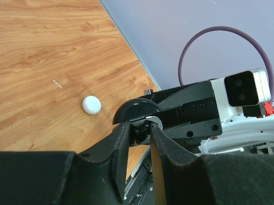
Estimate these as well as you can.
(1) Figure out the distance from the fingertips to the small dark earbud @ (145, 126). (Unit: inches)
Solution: It's 0.3 inches.
